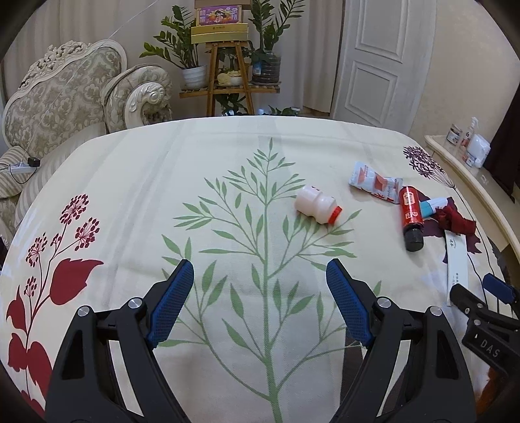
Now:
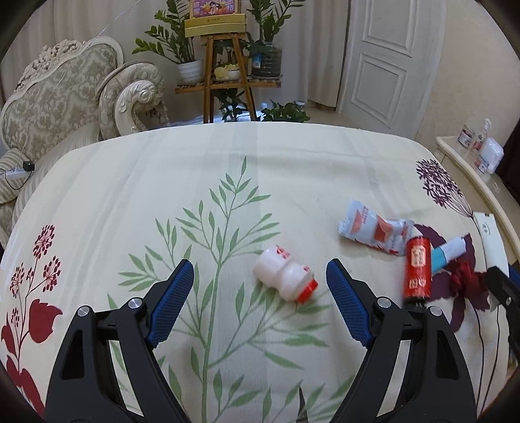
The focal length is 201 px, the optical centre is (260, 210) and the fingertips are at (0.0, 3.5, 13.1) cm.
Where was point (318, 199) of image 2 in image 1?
[331, 166]
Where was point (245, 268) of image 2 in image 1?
[285, 206]
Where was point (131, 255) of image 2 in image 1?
[186, 203]
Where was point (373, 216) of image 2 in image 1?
[372, 172]
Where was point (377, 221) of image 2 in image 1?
[375, 175]
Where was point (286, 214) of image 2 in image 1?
[309, 174]
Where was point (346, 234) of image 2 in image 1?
[355, 183]
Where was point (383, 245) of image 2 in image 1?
[382, 193]
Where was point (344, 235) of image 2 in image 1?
[353, 185]
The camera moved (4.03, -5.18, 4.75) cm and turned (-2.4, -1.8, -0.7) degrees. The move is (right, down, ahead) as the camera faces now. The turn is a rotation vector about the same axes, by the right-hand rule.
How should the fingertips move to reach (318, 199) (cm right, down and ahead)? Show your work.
In image 1: (331, 166)
Lens distortion: small
With the camera's turn undone = (331, 166) rotated by (2.4, 1.8, 0.7) degrees = (340, 157)
Parallax in y = 157 − 199 = -42 px
Pixels from centre = 157 − 210 = -53 px
Depth = (focal length × move down − pixels from centre × move ahead) ÷ parallax = (201 × (-5.18) − (-53) × 4.75) ÷ (-42) = (-1041.18 − (-251.75)) ÷ (-42) = -789.43 ÷ (-42) = 18.8 cm
Right of the camera ≈ 5.6 cm
Down from the camera ≈ -1.0 cm
From the fingertips = (right, down, depth) − fingertips = (5.6, -1.0, 18.8) − (0.0, 3.5, 13.1) = (5.6, -4.5, 5.7) cm
Between the fingers? no
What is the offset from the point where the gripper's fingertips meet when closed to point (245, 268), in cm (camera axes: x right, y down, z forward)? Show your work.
In image 1: (285, 206)
Lens distortion: small
With the camera's turn undone = (285, 206) rotated by (2.4, 1.8, 0.7) degrees = (292, 198)
Parallax in y = 198 − 268 = -70 px
Pixels from centre = 198 − 210 = -12 px
Depth = (focal length × move down − pixels from centre × move ahead) ÷ parallax = (201 × (-5.18) − (-12) × 4.75) ÷ (-70) = (-1041.18 − (-57)) ÷ (-70) = -984.18 ÷ (-70) = 14.1 cm
Right of the camera ≈ -1.1 cm
Down from the camera ≈ 4.2 cm
From the fingertips = (right, down, depth) − fingertips = (-1.1, 4.2, 14.1) − (0.0, 3.5, 13.1) = (-1.1, 0.7, 1.0) cm
Between the fingers? maybe
